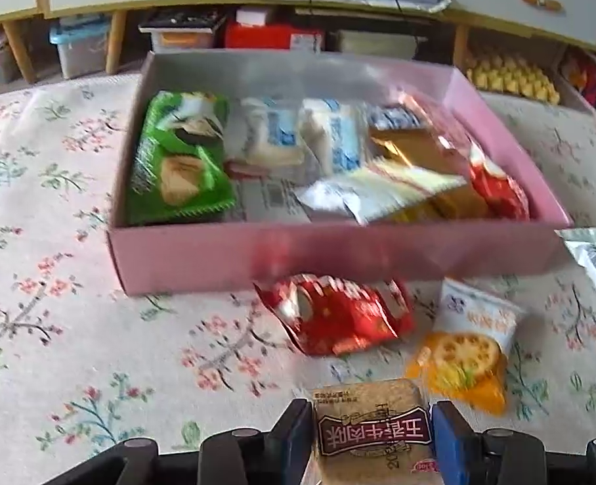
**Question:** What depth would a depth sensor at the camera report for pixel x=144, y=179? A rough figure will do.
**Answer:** 242 millimeters

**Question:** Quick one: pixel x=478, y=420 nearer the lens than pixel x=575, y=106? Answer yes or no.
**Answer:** yes

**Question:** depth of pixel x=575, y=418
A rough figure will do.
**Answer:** 207 millimeters

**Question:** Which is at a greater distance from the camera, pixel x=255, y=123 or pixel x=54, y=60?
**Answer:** pixel x=54, y=60

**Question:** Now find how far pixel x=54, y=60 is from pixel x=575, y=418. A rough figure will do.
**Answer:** 1301 millimeters

